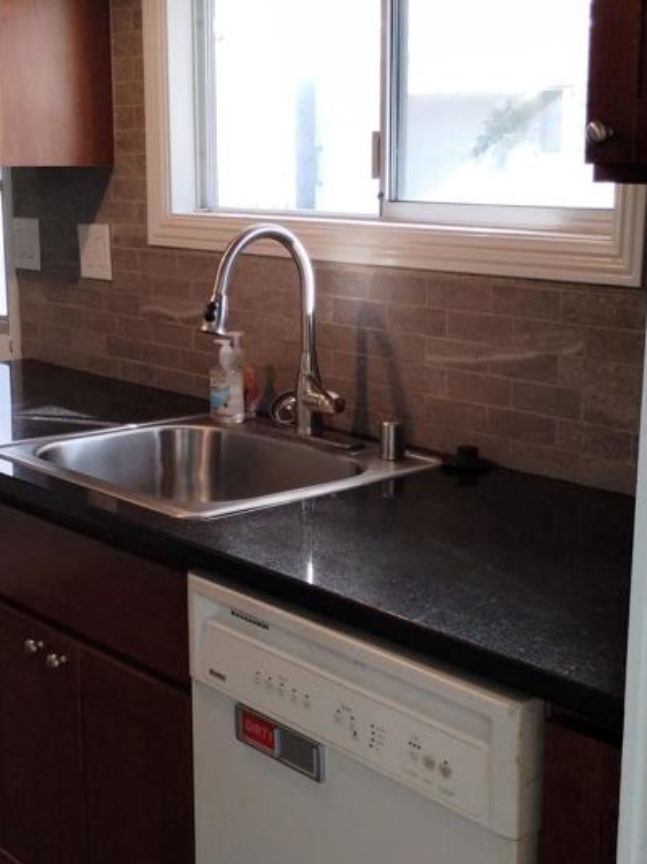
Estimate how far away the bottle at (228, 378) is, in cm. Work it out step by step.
Endpoints: (228, 333), (228, 423)
Actual size ≈ 18.0 cm
Size in the image = 423 − 333 = 90 px
Focal length ≈ 1340 px
Depth = focal length × actual size ÷ size in the image = 1340 × 18.0 ÷ 90 = 268.0 cm
